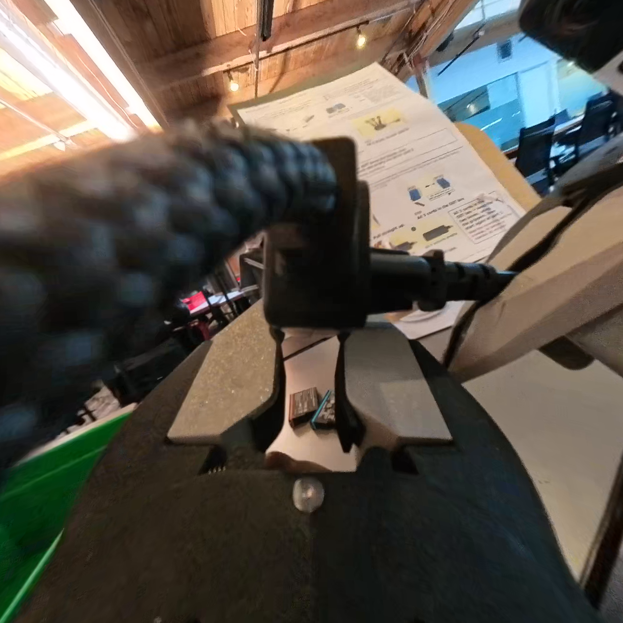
(1) The plug at 404,279 and the spot at pixel 295,455: which is further from the camera?
Solution: The spot at pixel 295,455
(2) Along the viewing direction, how far away is the instruction sheet at 404,151? No need to be exact.
Solution: 39 centimetres
(3) The instruction sheet at 404,151 to the black power strip at 313,269, how far? No need to be exact.
Solution: 42 centimetres
(4) Report the point-to-point distance between the spot at pixel 486,114 and the plug at 404,279. No need to be exact.
Solution: 698 centimetres
